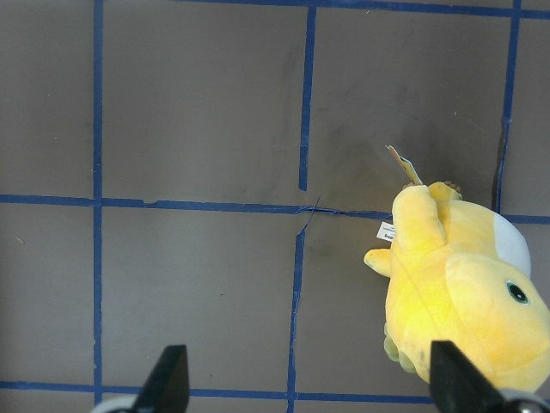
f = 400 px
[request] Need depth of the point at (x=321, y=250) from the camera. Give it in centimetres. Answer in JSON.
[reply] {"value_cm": 48.1}
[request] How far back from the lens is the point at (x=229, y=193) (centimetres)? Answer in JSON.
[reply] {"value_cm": 47.4}
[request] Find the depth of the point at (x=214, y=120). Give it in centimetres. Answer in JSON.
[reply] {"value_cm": 46.5}
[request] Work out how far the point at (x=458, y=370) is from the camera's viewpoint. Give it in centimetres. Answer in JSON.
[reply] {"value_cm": 12.3}
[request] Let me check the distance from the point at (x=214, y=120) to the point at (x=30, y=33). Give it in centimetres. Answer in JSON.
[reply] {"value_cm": 23.1}
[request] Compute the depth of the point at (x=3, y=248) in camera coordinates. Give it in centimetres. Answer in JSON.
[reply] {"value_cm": 47.9}
